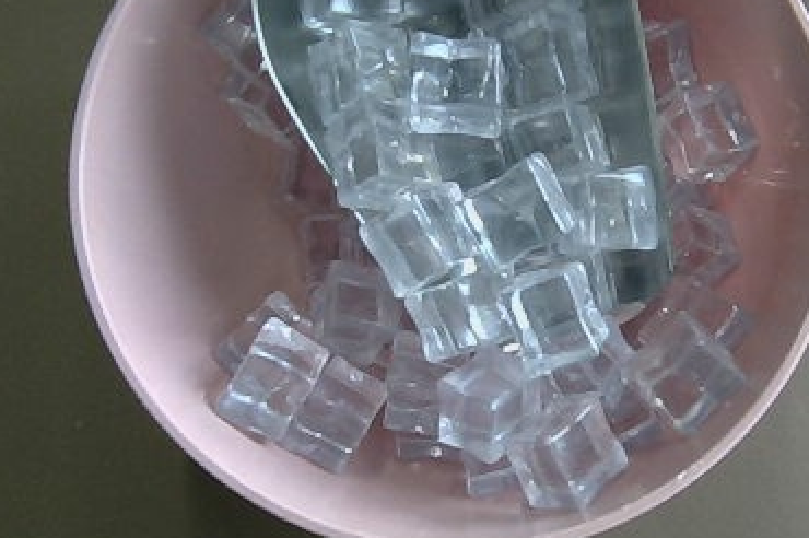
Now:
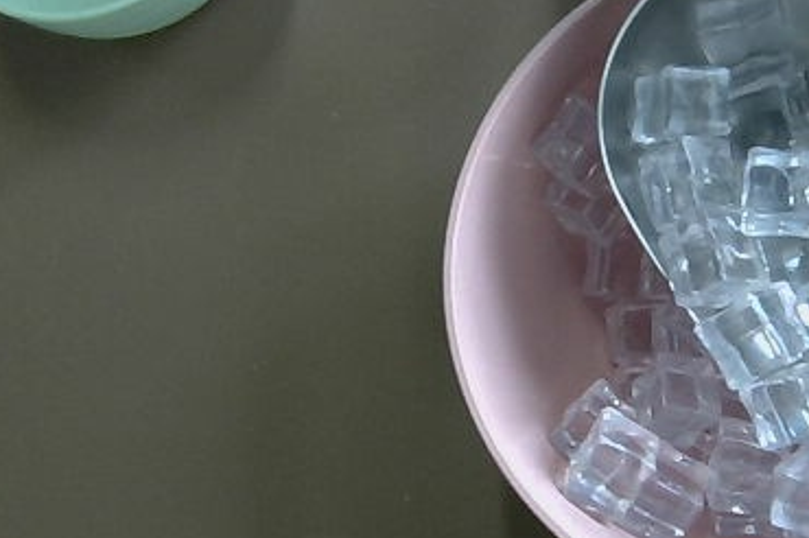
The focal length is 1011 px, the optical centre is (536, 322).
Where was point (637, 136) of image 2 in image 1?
[308, 21]
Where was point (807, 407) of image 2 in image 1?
[471, 315]
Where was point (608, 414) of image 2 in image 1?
[271, 325]
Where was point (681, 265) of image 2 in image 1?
[347, 163]
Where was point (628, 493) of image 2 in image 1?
[290, 410]
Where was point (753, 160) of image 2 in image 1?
[422, 50]
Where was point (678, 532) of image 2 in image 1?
[347, 452]
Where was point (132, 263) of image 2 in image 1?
out of view
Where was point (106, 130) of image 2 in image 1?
out of view
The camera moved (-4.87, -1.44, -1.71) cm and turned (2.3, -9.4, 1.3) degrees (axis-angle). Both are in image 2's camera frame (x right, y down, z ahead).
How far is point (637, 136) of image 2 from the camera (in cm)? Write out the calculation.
Match in image 1: (308, 21)
Lens distortion: small
With the camera's turn undone = (308, 21) rotated by (-2.3, 9.4, -1.3) degrees = (473, 74)
Shift in x = 473 - 637 = -164 px
Pixels from centre = 473 - 536 = -63 px
Depth = (focal length * move right - pixels from centre * move ahead) / shift = (1011 * (-4.87) - (-63) * (-1.71)) / (-164) = (-4923.57 - 107.73) / (-164) = -5031.3 / (-164) = 30.7 cm
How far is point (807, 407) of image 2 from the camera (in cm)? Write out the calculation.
Match in image 1: (471, 315)
Lens distortion: small
With the camera's turn undone = (471, 315) rotated by (-2.3, 9.4, -1.3) degrees = (638, 355)
Shift in x = 638 - 807 = -169 px
Pixels from centre = 638 - 536 = 102 px
Depth = (focal length * move right - pixels from centre * move ahead) / shift = (1011 * (-4.87) - 102 * (-1.71)) / (-169) = (-4923.57 - (-174.42)) / (-169) = -4749.15 / (-169) = 28.1 cm
